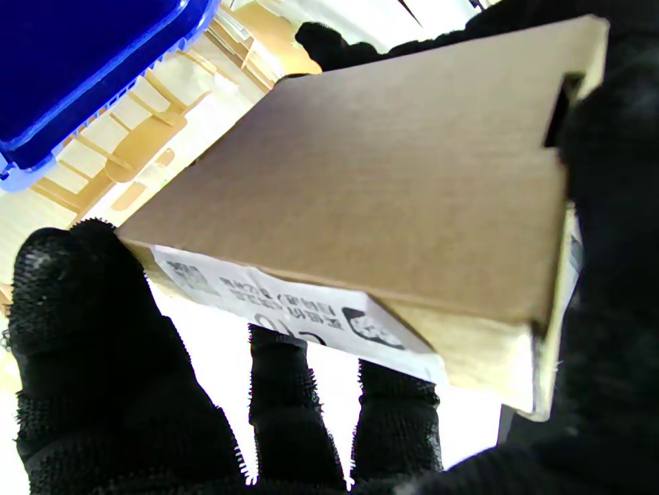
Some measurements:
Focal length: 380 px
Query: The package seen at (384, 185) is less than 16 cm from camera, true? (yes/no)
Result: Yes
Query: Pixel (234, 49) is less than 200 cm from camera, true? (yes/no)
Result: Yes
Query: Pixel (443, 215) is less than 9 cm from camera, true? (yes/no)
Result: Yes
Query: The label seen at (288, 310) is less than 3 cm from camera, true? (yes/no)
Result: No
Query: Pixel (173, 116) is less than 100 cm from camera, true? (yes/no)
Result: Yes
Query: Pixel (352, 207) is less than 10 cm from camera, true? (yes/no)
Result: Yes
